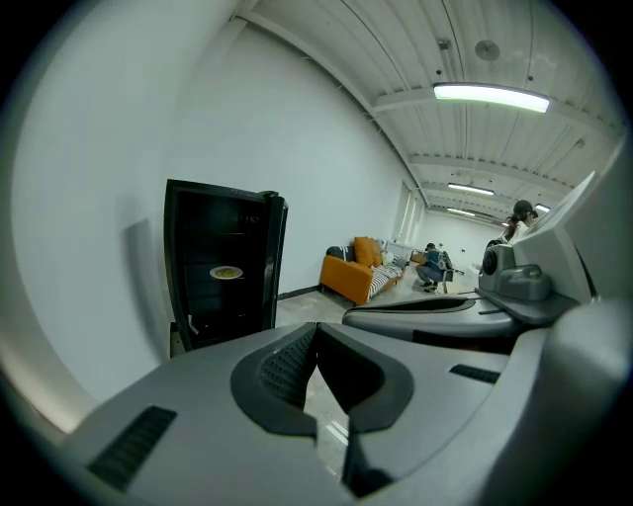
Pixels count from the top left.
Judging by depth only, is the point at [380, 211] nearer to the viewer than the point at [251, 142]? Return a boolean.
False
At what distance from the camera does the point at [424, 291] appear?
Around 2.67 metres
Say whether the point at [298, 162] is located less than 3 metres from the camera that shot this. Return a boolean.
True
From this vantage point, how far off is the point at [316, 290]?
Around 2.07 metres
If I'm looking through this camera, how far away is the point at [377, 176]?
Around 2.31 metres
Depth estimate for the point at [377, 144], please.
Around 2.09 metres
Measure how far the point at [377, 144] and the point at [298, 162] are from each other.
Around 1.70 metres
